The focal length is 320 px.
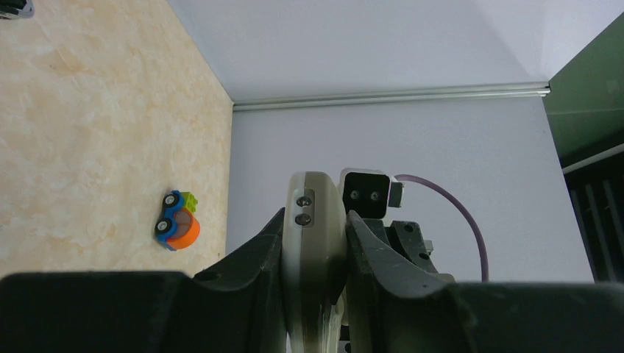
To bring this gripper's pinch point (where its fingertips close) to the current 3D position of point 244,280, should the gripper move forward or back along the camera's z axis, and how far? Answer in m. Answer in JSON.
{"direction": "back", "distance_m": 0.080}

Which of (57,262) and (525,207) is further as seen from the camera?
(525,207)

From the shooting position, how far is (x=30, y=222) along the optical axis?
0.305m

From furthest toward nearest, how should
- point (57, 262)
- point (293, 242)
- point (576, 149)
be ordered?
point (576, 149)
point (57, 262)
point (293, 242)

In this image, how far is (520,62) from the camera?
2.739ft

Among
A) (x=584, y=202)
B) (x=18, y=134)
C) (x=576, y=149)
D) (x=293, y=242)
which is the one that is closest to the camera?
(x=293, y=242)

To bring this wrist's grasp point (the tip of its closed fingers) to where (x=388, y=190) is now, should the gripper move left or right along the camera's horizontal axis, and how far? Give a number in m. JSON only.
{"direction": "right", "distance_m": 0.063}

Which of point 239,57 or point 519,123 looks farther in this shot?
point 519,123

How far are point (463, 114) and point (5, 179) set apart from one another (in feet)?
3.273

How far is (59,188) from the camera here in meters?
0.338

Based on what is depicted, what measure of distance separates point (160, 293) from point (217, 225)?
2.577ft

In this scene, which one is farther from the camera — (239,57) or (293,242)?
(239,57)

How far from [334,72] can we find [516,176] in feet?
1.925

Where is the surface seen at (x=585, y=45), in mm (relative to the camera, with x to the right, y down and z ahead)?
(665, -324, 780)

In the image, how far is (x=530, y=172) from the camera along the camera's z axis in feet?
2.909

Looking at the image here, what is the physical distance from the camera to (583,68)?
1.535 m

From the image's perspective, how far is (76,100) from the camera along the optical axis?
365 mm

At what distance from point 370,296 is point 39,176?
0.385 meters

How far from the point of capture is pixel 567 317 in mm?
31

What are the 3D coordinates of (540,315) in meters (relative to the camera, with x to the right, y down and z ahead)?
(0.022, 0.014, 0.031)

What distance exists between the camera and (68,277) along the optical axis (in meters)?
0.034

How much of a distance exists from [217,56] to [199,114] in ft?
0.556

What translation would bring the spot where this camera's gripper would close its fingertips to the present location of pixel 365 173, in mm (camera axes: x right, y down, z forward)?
(41, -22, 125)

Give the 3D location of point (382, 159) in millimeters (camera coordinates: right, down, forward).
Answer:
(189, -50, 927)

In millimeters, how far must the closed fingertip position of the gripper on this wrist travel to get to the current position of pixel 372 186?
136

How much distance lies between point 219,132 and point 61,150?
48.7 centimetres

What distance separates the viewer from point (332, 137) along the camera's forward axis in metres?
0.956
